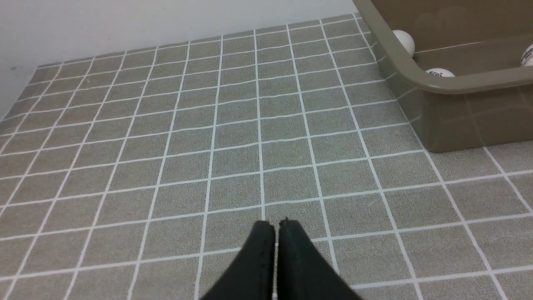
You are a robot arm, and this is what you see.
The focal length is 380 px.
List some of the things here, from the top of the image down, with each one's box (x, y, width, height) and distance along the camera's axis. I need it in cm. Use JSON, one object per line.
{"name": "brown plastic bin", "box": [353, 0, 180, 152], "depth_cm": 41.1}
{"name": "white round object", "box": [393, 30, 22, 27], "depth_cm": 40.5}
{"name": "white round object", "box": [426, 68, 29, 9], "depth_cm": 34.9}

